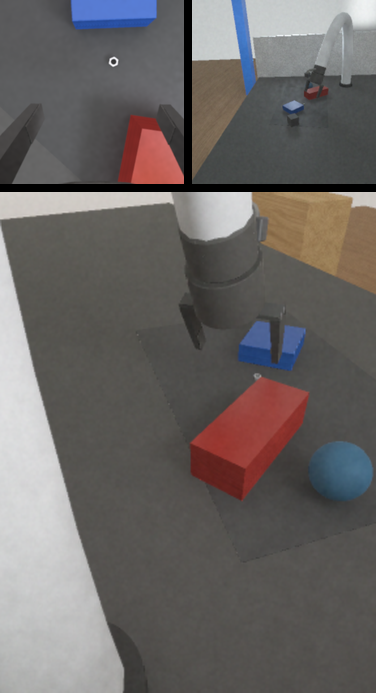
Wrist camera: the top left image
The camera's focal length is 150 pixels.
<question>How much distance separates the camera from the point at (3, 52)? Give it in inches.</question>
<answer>Close to 6.9 inches.</answer>
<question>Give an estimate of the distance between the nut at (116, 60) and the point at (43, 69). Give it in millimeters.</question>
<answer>The distance is about 85 millimeters.</answer>
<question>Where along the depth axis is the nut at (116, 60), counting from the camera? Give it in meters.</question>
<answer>The nut at (116, 60) sits about 0.167 meters away.</answer>
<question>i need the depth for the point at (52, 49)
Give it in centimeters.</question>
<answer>About 17.3 centimeters.</answer>
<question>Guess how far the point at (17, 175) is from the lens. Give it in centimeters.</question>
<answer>19.6 centimeters or so.</answer>
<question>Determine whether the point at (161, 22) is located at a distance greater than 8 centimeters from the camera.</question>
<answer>yep</answer>
